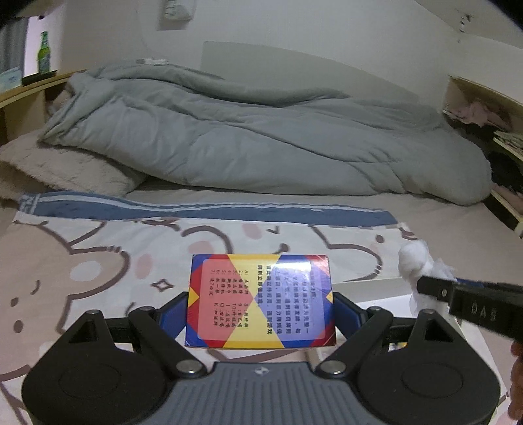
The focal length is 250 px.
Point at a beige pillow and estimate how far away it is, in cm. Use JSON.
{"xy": [65, 170], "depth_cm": 41.0}
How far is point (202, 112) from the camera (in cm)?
63.0
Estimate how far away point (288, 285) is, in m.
0.130
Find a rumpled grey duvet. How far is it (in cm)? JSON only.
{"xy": [261, 141], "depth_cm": 62.5}
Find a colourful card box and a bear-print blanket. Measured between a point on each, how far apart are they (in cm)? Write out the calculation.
Colourful card box: at (261, 301), depth ~ 12.5 cm
Bear-print blanket: at (98, 262), depth ~ 36.5 cm
Difference in the image plane ~ 29.0 cm
Depth difference = 36.5 - 12.5 = 24.0 cm
Distance = sqrt(difference in the image plane**2 + depth difference**2) = sqrt(29.0**2 + 24.0**2) = 37.6 cm
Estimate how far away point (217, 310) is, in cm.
12.2
